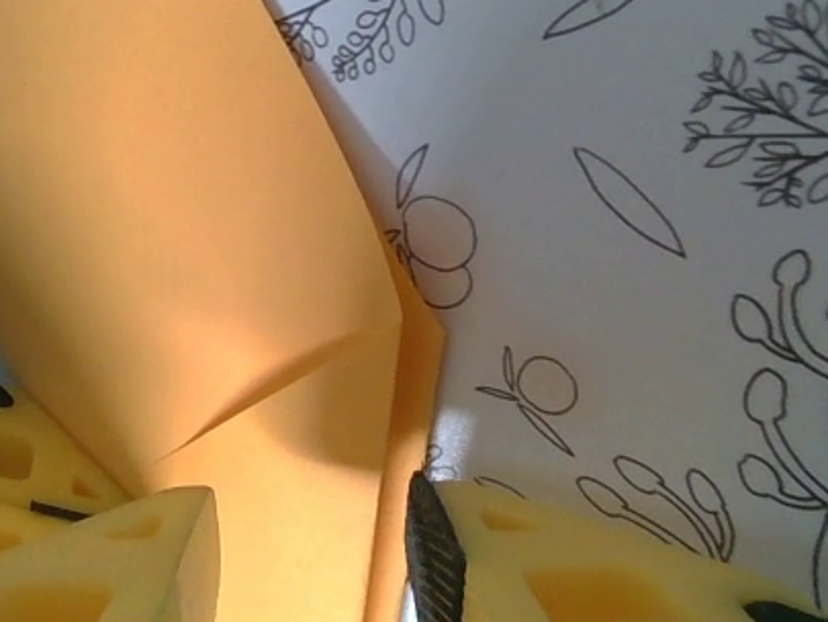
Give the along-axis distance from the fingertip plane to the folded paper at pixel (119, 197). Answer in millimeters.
45 mm
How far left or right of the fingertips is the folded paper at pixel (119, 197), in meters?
left: 0.03 m
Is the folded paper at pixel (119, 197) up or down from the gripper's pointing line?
up
